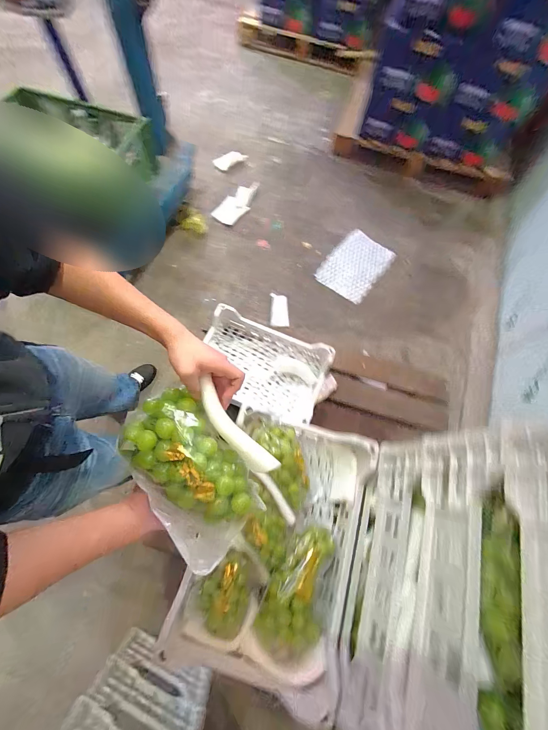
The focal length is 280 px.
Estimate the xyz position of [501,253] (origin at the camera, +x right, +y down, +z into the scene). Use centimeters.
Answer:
(129.2, -64.2, 163.0)

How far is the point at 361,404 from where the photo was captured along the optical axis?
136.6cm

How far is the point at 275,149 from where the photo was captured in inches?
84.03

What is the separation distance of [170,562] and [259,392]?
3.333 feet

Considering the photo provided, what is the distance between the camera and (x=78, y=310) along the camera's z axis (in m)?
1.424

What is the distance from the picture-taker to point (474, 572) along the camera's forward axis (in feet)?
1.199

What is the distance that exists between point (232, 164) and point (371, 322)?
1487 millimetres

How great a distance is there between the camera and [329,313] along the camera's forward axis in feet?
5.608

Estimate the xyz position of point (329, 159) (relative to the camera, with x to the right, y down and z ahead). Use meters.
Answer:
(0.410, -1.558, 2.117)

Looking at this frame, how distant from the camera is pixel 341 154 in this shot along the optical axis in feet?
6.823

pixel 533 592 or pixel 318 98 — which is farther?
pixel 318 98

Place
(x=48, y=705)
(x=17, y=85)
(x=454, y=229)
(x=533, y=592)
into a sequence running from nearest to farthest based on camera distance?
(x=533, y=592) → (x=17, y=85) → (x=48, y=705) → (x=454, y=229)

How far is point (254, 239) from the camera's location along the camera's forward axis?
1854 mm

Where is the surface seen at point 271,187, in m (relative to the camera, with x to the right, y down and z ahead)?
(-0.023, -1.264, 1.984)

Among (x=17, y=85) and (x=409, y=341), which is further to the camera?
(x=409, y=341)

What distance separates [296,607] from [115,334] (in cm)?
146.8

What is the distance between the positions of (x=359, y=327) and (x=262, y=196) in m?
1.197

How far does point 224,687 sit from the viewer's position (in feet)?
4.953

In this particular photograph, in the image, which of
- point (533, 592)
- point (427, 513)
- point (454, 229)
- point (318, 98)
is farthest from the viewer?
point (318, 98)

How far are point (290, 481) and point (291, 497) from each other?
0.046 metres

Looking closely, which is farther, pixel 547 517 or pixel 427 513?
pixel 427 513

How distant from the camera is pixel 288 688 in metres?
0.575

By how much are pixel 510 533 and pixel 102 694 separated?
126.3 centimetres
